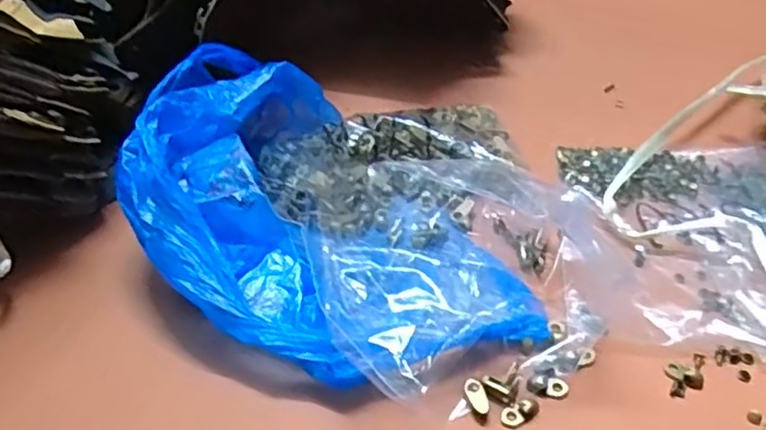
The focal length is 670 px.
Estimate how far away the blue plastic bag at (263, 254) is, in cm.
36.1
